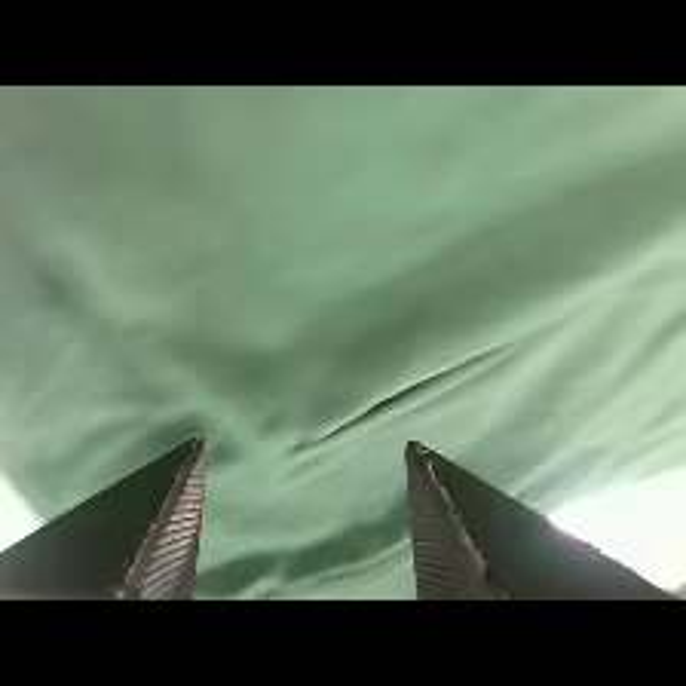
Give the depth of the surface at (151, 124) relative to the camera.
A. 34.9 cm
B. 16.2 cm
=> B
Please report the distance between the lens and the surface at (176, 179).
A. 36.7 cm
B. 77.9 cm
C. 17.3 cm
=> C
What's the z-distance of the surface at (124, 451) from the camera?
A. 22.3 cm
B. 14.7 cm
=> A
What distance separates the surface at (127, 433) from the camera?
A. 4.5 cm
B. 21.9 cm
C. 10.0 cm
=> B
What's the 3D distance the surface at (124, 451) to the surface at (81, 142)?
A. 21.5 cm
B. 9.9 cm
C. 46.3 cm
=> B
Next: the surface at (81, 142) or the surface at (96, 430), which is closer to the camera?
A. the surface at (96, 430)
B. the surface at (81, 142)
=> B
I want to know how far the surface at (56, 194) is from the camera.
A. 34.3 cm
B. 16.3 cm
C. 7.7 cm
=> B
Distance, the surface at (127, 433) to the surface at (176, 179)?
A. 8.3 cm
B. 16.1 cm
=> A
